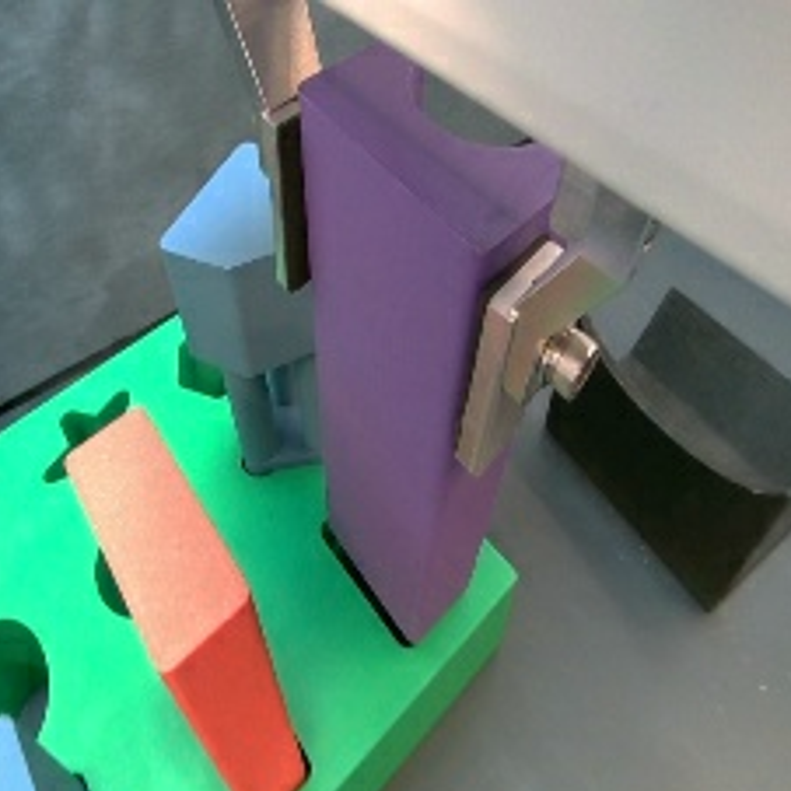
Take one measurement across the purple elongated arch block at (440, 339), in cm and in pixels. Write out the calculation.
True size ≈ 14.5 cm
Edges: (429, 121), (455, 596)
Size in pixels = √((455 − 429)² + (596 − 121)²) = 476 px
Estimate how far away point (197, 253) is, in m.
0.20
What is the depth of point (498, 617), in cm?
24.8
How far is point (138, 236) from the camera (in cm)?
40.0
